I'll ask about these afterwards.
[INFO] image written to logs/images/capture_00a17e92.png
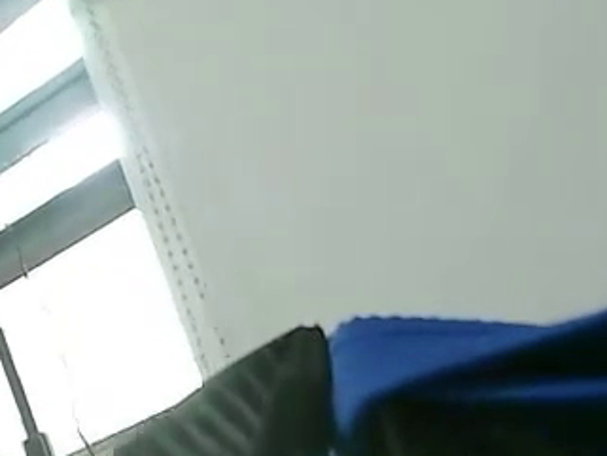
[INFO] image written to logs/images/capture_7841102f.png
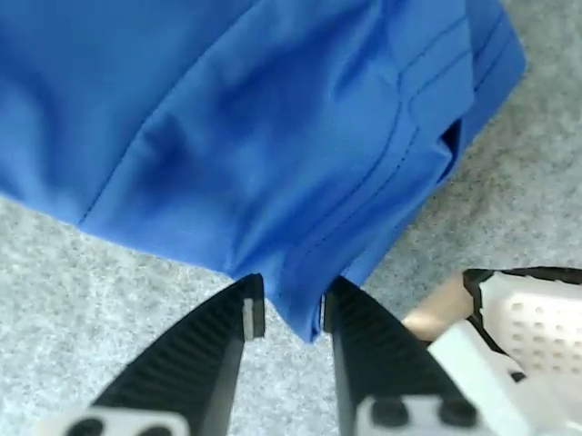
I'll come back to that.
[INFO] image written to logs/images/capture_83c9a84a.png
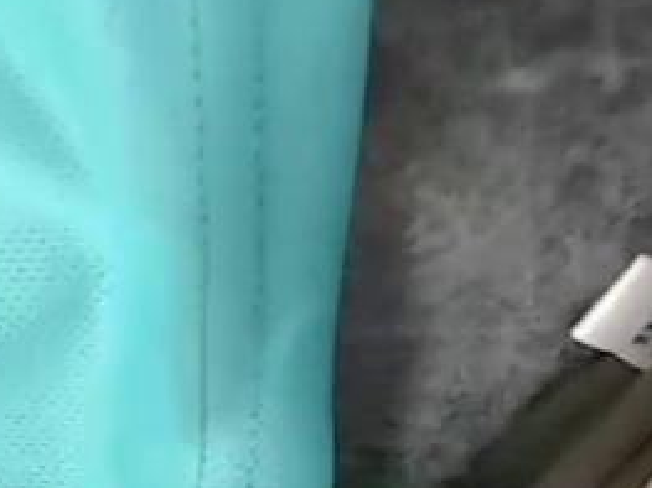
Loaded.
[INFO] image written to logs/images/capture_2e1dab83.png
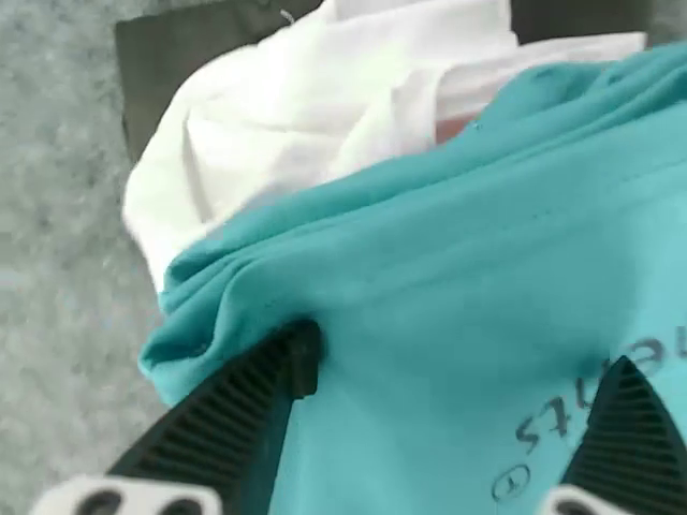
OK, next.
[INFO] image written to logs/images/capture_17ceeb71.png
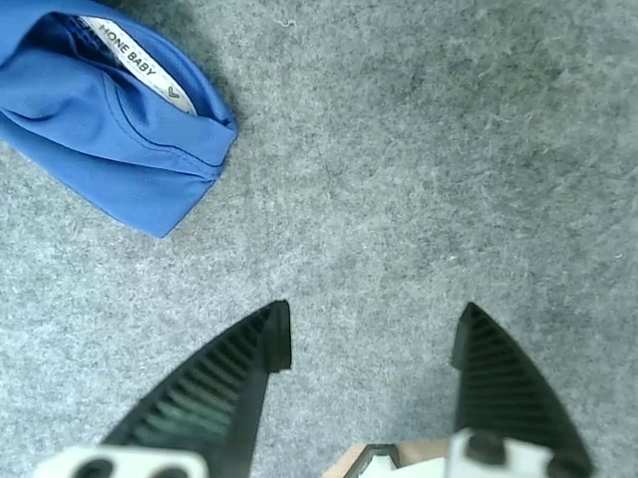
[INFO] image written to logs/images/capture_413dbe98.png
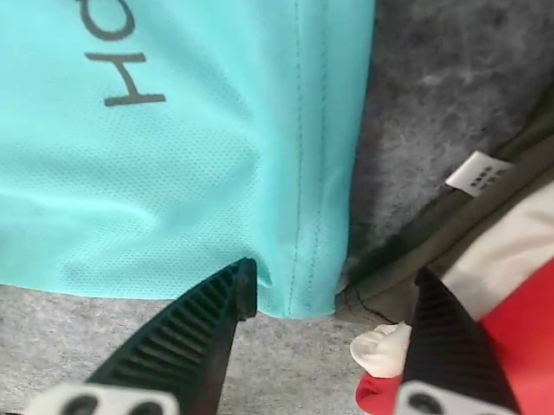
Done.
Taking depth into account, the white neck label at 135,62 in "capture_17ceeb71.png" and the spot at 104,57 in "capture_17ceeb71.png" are 13 mm apart.
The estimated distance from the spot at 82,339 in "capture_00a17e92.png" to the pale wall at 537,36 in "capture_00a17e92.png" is 710 mm.
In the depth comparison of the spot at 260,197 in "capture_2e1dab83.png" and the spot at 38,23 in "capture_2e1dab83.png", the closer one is the spot at 260,197 in "capture_2e1dab83.png".
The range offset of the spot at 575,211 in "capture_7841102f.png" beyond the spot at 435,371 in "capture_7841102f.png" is 70 mm.
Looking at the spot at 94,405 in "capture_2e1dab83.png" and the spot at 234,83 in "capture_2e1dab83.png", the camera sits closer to the spot at 234,83 in "capture_2e1dab83.png".
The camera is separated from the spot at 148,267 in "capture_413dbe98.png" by 147 mm.
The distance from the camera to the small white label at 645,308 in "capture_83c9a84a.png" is 131 mm.
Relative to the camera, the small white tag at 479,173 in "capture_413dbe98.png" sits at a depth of 111 mm.
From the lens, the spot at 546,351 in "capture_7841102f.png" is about 170 mm away.
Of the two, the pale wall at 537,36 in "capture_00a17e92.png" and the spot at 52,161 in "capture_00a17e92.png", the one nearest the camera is the pale wall at 537,36 in "capture_00a17e92.png".
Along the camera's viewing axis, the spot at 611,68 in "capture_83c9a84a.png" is 133 mm out.
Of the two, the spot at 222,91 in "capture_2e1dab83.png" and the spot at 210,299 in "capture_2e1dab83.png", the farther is the spot at 222,91 in "capture_2e1dab83.png".
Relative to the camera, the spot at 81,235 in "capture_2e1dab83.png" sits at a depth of 171 mm.
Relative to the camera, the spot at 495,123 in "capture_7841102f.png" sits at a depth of 138 mm.
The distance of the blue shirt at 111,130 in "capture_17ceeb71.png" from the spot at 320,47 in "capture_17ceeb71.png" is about 89 mm.
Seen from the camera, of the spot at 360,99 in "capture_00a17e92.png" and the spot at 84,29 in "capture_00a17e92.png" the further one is the spot at 84,29 in "capture_00a17e92.png".
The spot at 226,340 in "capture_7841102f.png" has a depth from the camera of 101 mm.
